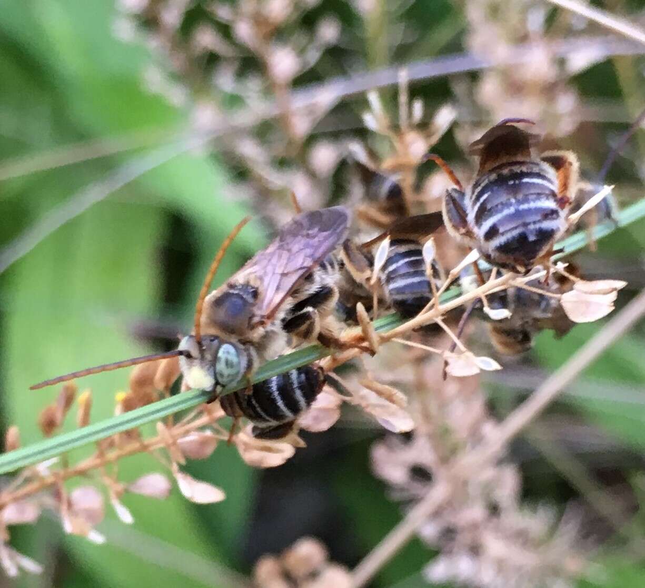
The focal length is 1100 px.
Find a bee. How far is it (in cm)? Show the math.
Location: (258, 304)
Edge pixels: (31, 386), (349, 221)
Span in pixels = sqrt((349 - 31)^2 + (386 - 221)^2) = 358 px
Actual span ≈ 2.0 cm
Distance = focal length * actual span / span in pixels = 1100 * 2.0 / 358 = 6.1 cm
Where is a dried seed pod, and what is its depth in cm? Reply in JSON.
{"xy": [263, 450], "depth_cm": 5.7}
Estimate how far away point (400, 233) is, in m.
0.062
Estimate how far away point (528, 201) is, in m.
0.056
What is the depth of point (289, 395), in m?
0.056
